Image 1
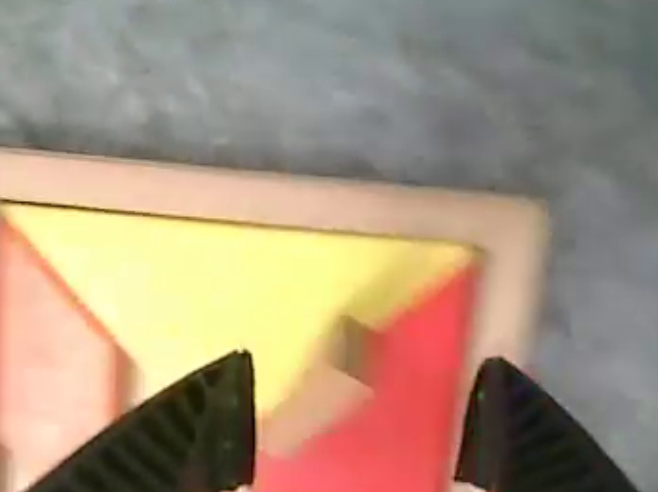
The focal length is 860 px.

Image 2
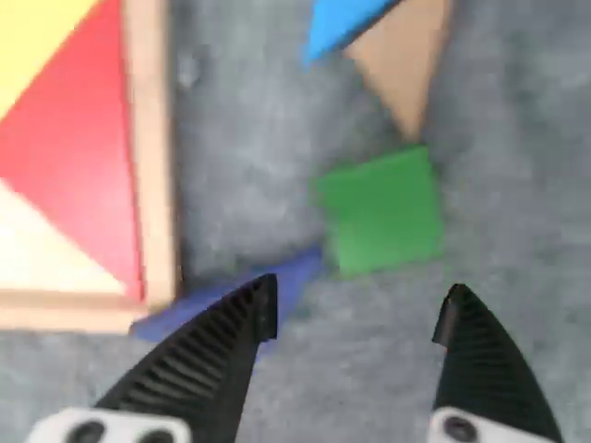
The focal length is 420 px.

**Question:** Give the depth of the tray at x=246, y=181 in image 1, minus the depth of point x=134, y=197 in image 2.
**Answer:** 45 millimeters.

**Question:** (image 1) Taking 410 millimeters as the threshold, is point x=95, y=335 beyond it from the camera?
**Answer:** No.

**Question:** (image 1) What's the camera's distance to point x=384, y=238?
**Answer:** 182 millimeters.

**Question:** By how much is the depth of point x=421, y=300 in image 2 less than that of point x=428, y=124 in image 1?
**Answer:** 27 millimeters.

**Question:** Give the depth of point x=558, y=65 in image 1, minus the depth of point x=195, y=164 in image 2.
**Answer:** 40 millimeters.

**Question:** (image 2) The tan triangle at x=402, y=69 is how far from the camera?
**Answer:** 121 millimeters.

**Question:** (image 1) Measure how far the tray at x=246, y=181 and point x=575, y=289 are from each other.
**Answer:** 75 millimeters.

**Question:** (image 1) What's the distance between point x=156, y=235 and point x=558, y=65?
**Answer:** 92 millimeters.

